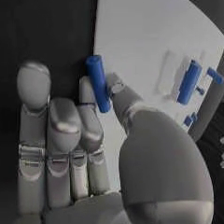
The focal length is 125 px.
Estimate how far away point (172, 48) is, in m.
0.154
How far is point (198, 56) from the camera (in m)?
0.195
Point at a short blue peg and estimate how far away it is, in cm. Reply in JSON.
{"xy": [97, 82], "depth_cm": 12.4}
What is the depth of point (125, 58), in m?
0.132
